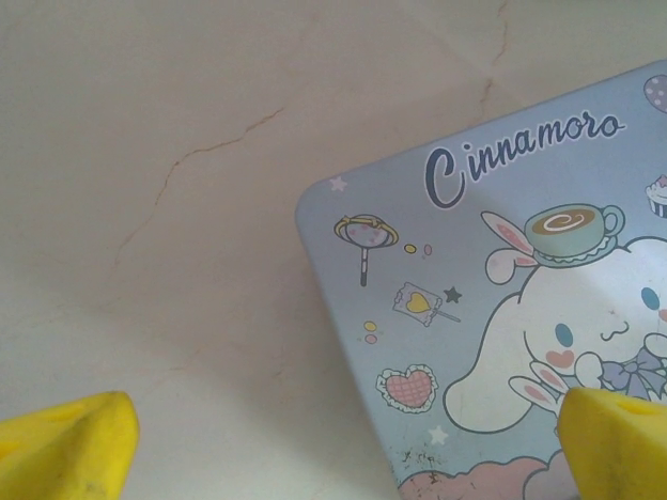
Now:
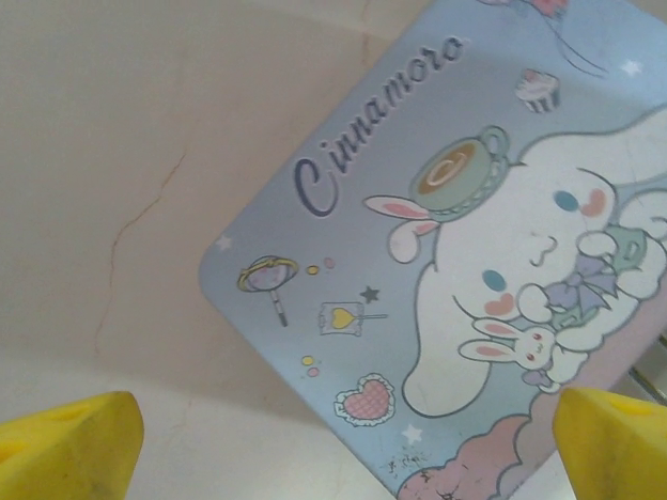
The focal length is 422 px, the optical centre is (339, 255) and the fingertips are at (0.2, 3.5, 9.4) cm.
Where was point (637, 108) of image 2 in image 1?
out of view
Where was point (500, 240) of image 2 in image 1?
[584, 304]
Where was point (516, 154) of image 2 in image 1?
[626, 240]
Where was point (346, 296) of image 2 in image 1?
[431, 286]
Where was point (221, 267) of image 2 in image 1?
[325, 205]
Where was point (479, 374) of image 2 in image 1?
[518, 409]
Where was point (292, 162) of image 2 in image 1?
[432, 147]
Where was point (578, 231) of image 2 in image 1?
[650, 328]
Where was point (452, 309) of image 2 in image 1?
[518, 342]
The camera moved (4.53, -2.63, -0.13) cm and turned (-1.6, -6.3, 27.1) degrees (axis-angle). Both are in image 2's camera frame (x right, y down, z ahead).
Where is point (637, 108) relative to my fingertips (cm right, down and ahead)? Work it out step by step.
In image 1: out of view, so can't triangulate
Depth by eye: about 13.5 cm
Right of the camera: about 9.7 cm
Down from the camera: about -4.8 cm
From the fingertips = (right, down, depth) - fingertips = (9.7, -4.8, 13.5) - (0.2, 3.5, 9.4) = (9.5, -8.3, 4.1) cm
Would the fingertips close on that exact spot? no
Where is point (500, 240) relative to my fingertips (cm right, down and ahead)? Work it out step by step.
In image 1: (584, 304)
Lens distortion: small
Corrected for the turn = (584, 304) rotated by (1.6, 6.3, -27.1) degrees = (641, 159)
Disparity in x = 641 - 500 = 141 px
Pixels from centre = 641 - 339 = 302 px
Depth = (focal length * move right - pixels from centre * move ahead) / disparity = (422 * 4.53 - 302 * (-0.13)) / 141 = (1911.66 - (-39.26)) / 141 = 1950.92 / 141 = 13.8 cm
Right of the camera = (x - centre x) * depth / focal length = (500 - 339) * 13.8 / 422 = 5.3 cm
Down from the camera = (y - centre y) * depth / focal length = (240 - 255) * 13.8 / 422 = -0.5 cm
From the fingertips = (right, down, depth) - fingertips = (5.3, -0.5, 13.8) - (0.2, 3.5, 9.4) = (5.1, -4.0, 4.4) cm
Would the fingertips close on that exact spot? no
